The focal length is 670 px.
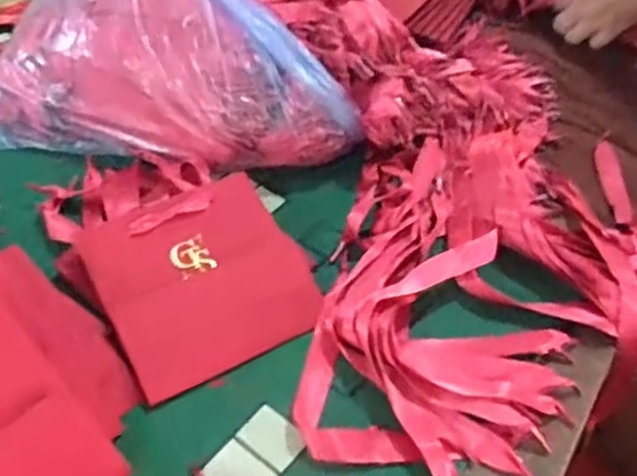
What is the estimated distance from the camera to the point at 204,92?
0.54m

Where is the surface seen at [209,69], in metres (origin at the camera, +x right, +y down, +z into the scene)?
(-0.088, -0.136, 0.544)

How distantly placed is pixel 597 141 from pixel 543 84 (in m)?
0.07

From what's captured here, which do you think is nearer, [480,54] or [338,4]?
[338,4]

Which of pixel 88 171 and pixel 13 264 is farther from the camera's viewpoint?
pixel 88 171

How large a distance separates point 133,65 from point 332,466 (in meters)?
0.35

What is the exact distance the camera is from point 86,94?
56.6 cm

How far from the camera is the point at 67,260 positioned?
0.49m

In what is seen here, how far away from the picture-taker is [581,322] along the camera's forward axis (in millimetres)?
478

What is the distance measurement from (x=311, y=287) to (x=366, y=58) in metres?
0.21

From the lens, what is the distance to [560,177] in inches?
22.85

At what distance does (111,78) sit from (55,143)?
0.09m

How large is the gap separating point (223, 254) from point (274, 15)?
0.21 m

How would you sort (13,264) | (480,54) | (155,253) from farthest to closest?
(480,54), (155,253), (13,264)

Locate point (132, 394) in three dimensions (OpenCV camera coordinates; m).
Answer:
(-0.121, 0.102, 0.438)

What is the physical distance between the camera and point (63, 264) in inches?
19.44

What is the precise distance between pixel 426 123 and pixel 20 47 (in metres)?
0.36

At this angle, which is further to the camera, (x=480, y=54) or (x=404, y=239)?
(x=480, y=54)

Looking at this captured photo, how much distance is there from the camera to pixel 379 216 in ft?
1.75

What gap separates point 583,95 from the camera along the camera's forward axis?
2.298 feet

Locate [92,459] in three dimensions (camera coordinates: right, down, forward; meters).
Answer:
(-0.134, 0.131, 0.399)

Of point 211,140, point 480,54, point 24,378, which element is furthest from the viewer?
point 480,54

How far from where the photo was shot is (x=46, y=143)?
0.60m
